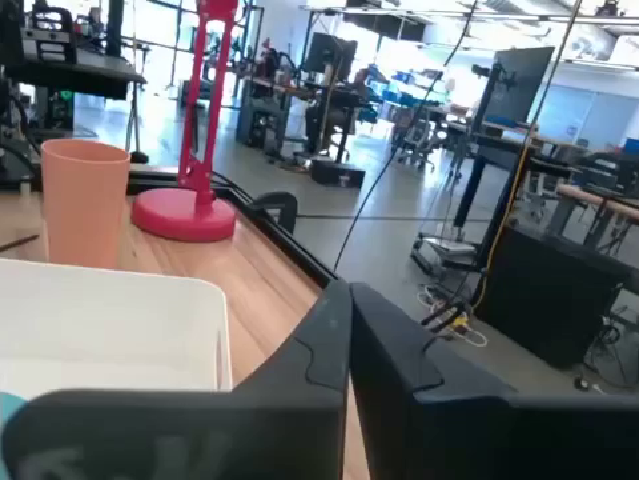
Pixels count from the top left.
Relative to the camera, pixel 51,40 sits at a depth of 1.5 feet.
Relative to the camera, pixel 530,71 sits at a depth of 8.0 feet.
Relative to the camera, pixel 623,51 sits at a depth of 14.8 feet.
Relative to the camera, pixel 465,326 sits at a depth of 7.5 feet.
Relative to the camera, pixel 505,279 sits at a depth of 7.7 feet.
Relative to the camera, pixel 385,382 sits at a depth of 0.2 feet.
